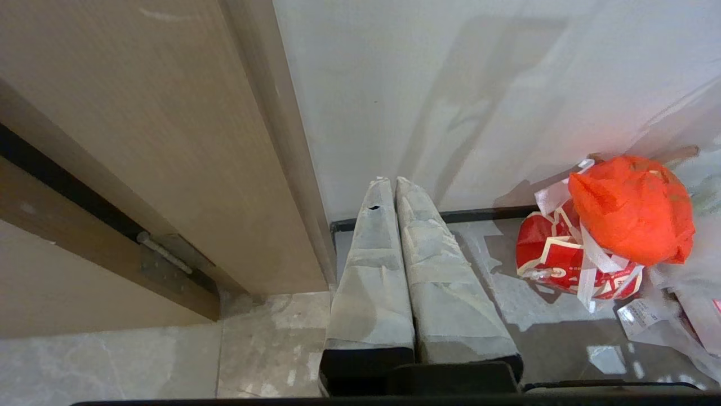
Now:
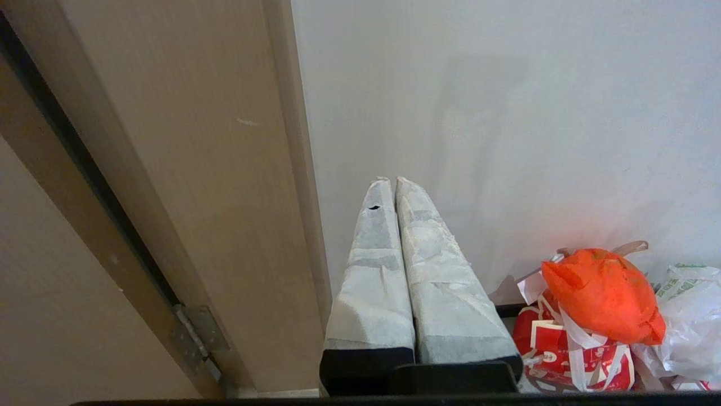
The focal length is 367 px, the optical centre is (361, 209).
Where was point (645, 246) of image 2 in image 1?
[695, 151]
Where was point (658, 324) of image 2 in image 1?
[687, 245]
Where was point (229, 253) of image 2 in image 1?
[187, 189]
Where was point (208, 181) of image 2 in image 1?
[127, 107]
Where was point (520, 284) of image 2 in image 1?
[538, 194]
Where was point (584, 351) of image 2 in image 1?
[599, 270]
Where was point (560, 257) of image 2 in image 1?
[589, 163]
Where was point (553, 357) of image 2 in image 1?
[562, 273]
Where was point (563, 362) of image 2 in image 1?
[572, 278]
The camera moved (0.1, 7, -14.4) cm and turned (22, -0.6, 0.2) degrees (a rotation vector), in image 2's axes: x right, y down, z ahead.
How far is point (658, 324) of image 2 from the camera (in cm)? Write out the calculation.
Match in image 1: (687, 245)
Lens distortion: small
Without the rotation = (687, 245) rotated by (-22, 0.6, -0.2) degrees = (735, 401)
Parallax in x = 735 - 658 = 77 px
Pixels from centre = 735 - 361 = 374 px
Depth = (focal length * move right - pixels from centre * move ahead) / parallax = (367 * 0.1 - 374 * (-14.4)) / 77 = (36.7 - (-5385.6)) / 77 = 5422.3 / 77 = 70.4 cm
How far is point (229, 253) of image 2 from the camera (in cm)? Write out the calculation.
Match in image 1: (187, 189)
Lens distortion: small
Without the rotation = (187, 189) rotated by (-22, 0.6, -0.2) degrees = (182, 335)
Parallax in y = 335 - 253 = 82 px
Pixels from centre = 335 - 209 = 126 px
Depth = (focal length * move down - pixels from centre * move ahead) / parallax = (367 * 7 - 126 * (-14.4)) / 82 = (2569 - (-1814.4)) / 82 = 4383.4 / 82 = 53.5 cm
